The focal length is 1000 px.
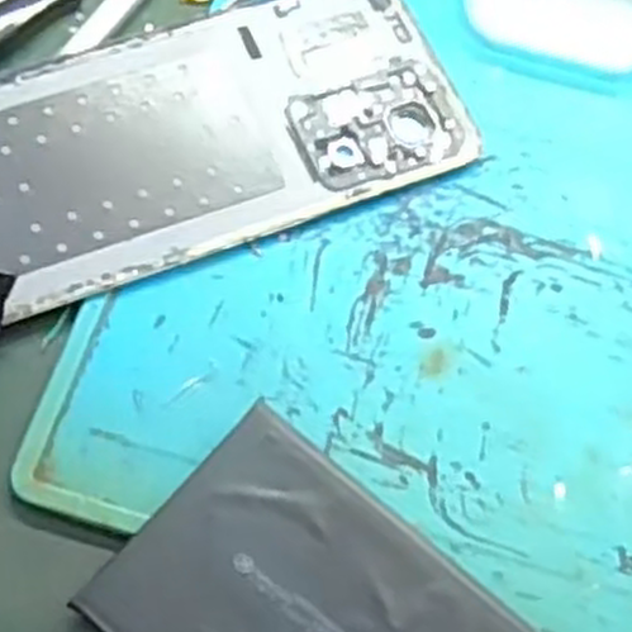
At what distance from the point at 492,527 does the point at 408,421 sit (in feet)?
0.105

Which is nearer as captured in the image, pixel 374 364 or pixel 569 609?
pixel 569 609

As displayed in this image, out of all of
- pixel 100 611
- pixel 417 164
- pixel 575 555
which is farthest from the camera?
pixel 417 164

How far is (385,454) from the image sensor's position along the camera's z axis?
9.62 inches

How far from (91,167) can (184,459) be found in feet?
0.280

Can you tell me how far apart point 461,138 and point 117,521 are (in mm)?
144

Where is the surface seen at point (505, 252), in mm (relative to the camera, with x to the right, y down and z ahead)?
(51, -17, 276)

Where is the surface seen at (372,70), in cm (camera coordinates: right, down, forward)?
(1.6, -7.2, 29.3)

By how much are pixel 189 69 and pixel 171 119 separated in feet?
0.058

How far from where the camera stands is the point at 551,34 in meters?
0.314

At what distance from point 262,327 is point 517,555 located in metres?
0.083

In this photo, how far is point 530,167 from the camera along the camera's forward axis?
29.0 centimetres

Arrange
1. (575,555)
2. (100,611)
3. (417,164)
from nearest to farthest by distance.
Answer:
(100,611) < (575,555) < (417,164)

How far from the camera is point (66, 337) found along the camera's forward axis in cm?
24.9

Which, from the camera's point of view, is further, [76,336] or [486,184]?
[486,184]

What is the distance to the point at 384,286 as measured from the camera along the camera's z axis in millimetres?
267

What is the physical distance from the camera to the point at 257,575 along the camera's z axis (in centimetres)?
22.0

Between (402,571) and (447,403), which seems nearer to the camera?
(402,571)

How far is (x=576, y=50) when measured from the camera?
312 millimetres

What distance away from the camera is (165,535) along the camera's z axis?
0.734ft

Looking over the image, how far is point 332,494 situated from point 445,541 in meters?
0.029

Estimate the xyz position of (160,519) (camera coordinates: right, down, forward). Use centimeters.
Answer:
(-3.6, 4.7, 22.5)

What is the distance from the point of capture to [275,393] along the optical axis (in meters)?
0.249
